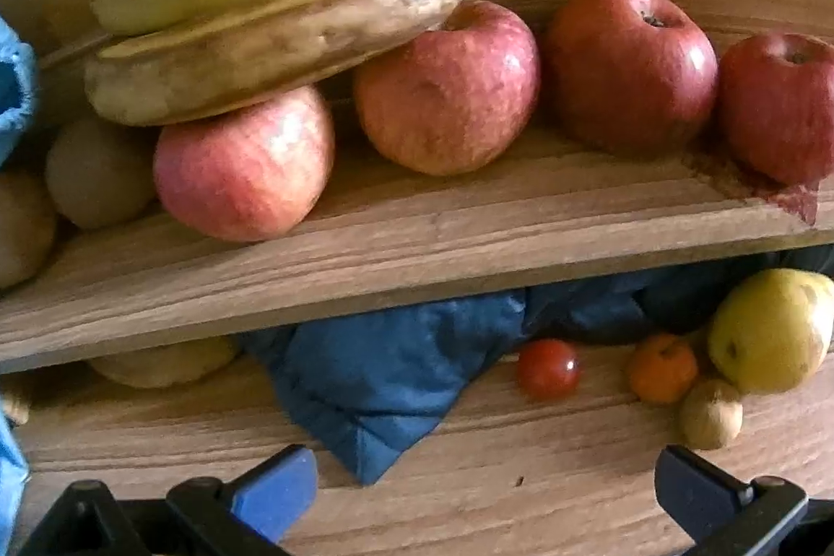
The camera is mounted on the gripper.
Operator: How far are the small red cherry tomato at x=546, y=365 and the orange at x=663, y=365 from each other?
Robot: 4.8 cm
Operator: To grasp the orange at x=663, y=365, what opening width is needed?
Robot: 3.1 cm
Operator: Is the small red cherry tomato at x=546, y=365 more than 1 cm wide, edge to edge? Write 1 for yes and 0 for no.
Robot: 1
